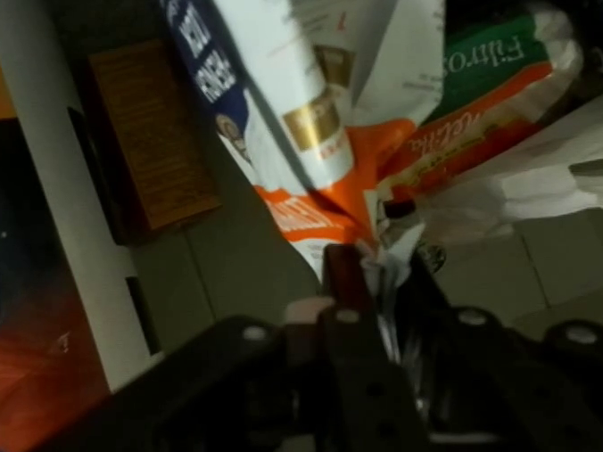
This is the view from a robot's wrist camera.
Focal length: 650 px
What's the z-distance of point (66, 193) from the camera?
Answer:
approx. 23.0 cm
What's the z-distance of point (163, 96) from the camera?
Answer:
approx. 40.6 cm
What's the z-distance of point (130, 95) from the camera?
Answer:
approx. 39.5 cm
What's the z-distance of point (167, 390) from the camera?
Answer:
approx. 10.2 cm
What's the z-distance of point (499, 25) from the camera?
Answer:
approx. 25.3 cm
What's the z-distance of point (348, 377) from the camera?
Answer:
approx. 10.2 cm
